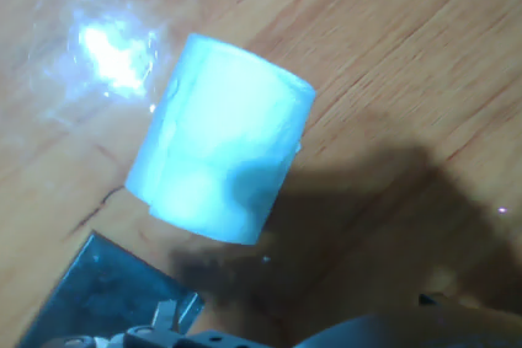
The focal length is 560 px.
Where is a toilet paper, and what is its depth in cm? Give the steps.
Location: (219, 144)
Endpoints: (182, 227), (259, 57)
Apparent size = sqrt((259 - 182)^2 + (227 - 57)^2) = 187 px
Physical size: about 10.8 cm
Depth = focal length * physical size / apparent size = 560 * 10.8 / 187 = 32.3 cm
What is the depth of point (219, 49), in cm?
32.0
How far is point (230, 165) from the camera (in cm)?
32.7
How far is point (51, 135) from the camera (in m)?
0.407
